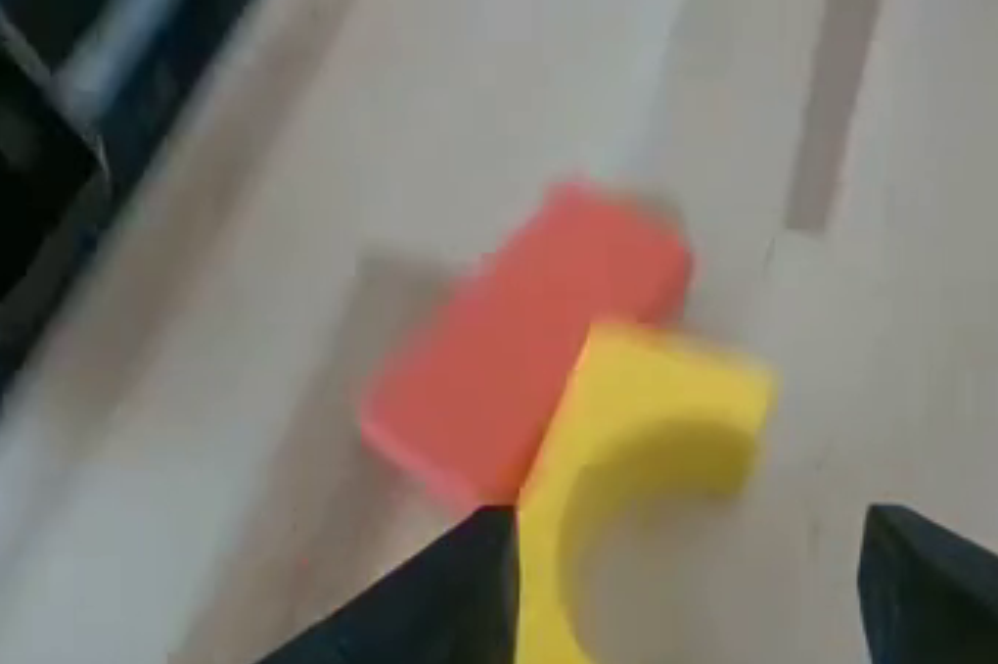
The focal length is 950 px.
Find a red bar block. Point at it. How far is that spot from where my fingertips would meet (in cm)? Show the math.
Where the fingertips would meet: at (692, 549), depth ≈ 10.9 cm
Red bar block: at (518, 339), depth ≈ 16.2 cm
Forward = object depth - fingertip depth = 16.2 - 10.9 = 5.3 cm
Right of the fingertips ≈ -2.5 cm
Down from the fingertips ≈ -2.7 cm
Distance = sqrt(forward^2 + right^2 + down^2) = sqrt(5.3^2 + (-2.5)^2 + (-2.7)^2) = 6.5 cm
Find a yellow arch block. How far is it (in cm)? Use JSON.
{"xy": [635, 483], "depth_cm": 15.6}
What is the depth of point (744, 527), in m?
0.162
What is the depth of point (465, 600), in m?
0.080
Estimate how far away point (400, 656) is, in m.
0.069
